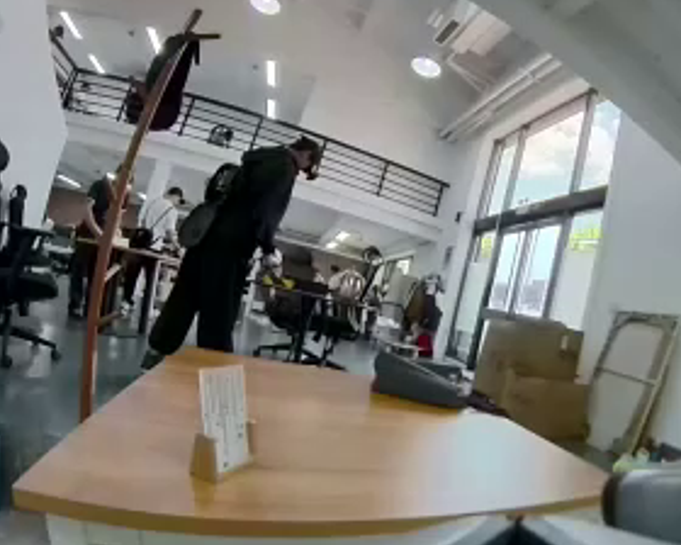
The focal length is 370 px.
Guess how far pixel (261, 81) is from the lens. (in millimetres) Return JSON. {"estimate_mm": 6584}
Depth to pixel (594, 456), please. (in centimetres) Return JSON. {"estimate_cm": 195.4}
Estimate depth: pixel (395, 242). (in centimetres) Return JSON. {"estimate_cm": 664.9}
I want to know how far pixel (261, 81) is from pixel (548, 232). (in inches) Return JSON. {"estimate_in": 213.9}
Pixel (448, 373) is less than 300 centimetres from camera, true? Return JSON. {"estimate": true}
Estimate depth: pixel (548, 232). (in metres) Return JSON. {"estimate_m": 4.250}
